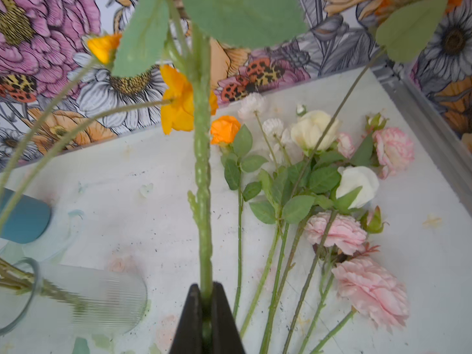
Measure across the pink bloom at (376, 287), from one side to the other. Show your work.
Actual span ≈ 5.5 cm
Opposite edges: (357, 310), (389, 272)
Apparent span = √((389 − 357)² + (310 − 272)²) = 50 px
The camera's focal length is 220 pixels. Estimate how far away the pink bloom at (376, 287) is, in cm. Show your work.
Distance from the camera = focal length × actual span ÷ apparent span = 220 × 5.5 ÷ 50 = 24.2 cm
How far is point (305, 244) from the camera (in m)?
0.341
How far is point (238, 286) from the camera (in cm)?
34.1
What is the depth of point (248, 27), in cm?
6.6
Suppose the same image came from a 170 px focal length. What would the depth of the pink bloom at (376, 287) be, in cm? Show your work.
Distance from the camera = focal length × actual span ÷ apparent span = 170 × 5.5 ÷ 50 = 18.7 cm
